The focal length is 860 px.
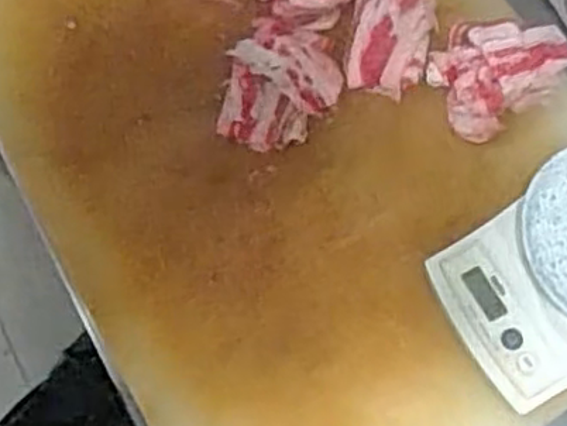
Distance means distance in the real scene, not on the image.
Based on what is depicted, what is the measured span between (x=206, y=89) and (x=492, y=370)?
294mm

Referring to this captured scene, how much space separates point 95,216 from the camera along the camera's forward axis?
0.637 m

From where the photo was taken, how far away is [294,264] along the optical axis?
0.616 metres

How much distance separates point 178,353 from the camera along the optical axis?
0.604 metres

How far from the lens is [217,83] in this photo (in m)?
0.661

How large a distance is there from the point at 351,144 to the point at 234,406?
20.3cm

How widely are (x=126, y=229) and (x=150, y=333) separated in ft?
0.257

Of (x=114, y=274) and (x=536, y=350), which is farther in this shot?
(x=114, y=274)

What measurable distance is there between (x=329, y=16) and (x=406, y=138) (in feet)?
0.387

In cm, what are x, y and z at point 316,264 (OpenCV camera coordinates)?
(2.4, 3.6, 61.4)

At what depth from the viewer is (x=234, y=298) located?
0.613 m

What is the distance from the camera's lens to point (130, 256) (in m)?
0.627

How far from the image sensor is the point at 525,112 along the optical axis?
639 millimetres

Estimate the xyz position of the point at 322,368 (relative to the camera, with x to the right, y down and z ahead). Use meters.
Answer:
(0.027, 0.104, 0.591)

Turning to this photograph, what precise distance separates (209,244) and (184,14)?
0.631 feet

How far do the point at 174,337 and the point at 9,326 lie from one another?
1.031 m

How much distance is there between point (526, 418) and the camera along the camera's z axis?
575mm

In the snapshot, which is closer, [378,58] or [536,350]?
[536,350]

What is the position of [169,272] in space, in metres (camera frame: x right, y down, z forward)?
(-0.079, 0.041, 0.622)

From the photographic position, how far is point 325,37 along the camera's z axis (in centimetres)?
67.5
